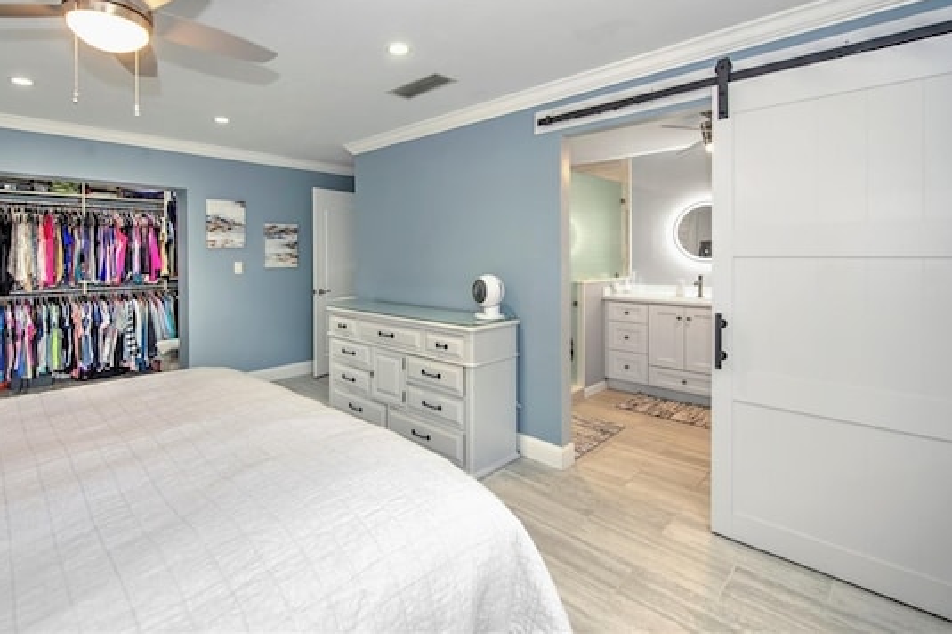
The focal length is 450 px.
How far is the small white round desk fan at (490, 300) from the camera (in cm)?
302.3
